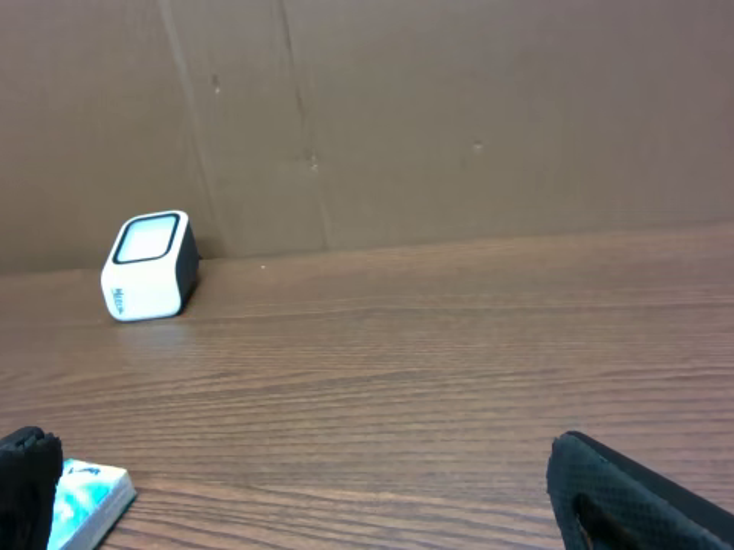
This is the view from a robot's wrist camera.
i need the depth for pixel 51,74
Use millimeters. around 604 mm
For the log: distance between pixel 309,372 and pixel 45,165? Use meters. around 0.540 m
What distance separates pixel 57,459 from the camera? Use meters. around 0.087 m
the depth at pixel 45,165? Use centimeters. around 66.8 cm
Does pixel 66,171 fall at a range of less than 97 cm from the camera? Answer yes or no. yes
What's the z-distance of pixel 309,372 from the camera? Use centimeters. around 42.3 cm
